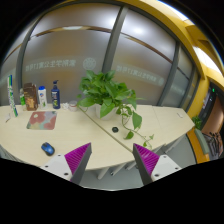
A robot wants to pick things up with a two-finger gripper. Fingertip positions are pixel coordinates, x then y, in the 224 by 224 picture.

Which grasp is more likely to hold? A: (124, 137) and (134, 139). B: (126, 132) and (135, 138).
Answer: B

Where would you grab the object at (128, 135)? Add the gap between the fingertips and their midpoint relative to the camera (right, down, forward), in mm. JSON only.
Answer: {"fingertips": [[126, 134], [132, 138]], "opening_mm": 53, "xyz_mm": [115, 162, 555]}

